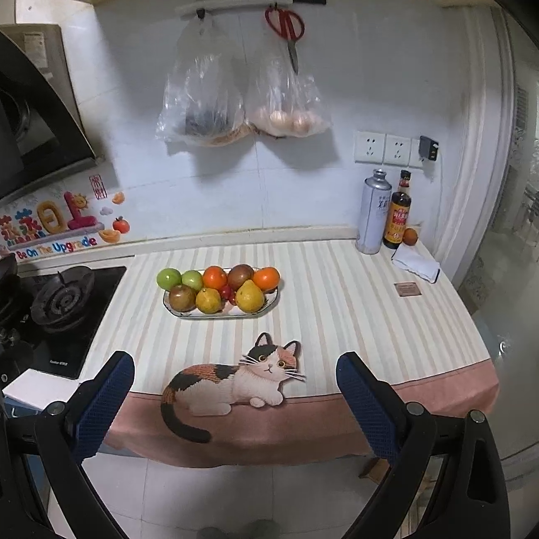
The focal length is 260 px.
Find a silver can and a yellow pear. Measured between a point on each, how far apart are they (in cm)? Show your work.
Silver can: at (377, 191), depth ≈ 55.0 cm
Yellow pear: at (248, 296), depth ≈ 54.0 cm
Gap across the image ≈ 42.3 cm
Depth gap = 55.0 - 54.0 = 1.0 cm
Distance = √(gap across the image² + depth gap²) = √(42.3² + 1.0²) = 42.3 cm
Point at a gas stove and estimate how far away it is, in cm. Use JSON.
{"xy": [52, 313], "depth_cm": 62.8}
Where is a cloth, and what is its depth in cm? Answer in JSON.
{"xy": [407, 259], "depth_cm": 61.8}
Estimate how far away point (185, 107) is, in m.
0.412
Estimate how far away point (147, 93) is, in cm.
47.1
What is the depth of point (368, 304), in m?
0.554
